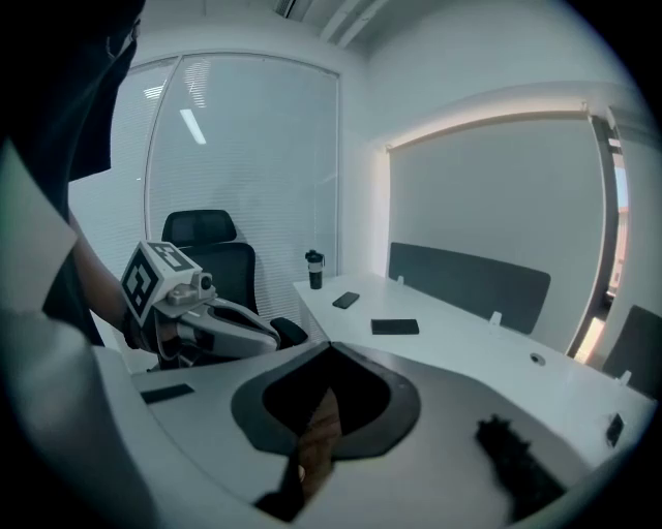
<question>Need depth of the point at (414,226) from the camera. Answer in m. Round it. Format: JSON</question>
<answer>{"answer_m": 0.97}</answer>
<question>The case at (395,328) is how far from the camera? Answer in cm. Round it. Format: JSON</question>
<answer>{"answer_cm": 49}</answer>
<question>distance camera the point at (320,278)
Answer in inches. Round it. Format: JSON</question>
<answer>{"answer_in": 33}</answer>
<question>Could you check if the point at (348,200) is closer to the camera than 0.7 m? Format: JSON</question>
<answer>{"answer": false}</answer>
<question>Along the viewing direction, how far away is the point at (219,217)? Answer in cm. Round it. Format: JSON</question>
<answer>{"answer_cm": 65}</answer>
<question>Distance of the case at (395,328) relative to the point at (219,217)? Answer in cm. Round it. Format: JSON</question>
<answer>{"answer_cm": 90}</answer>
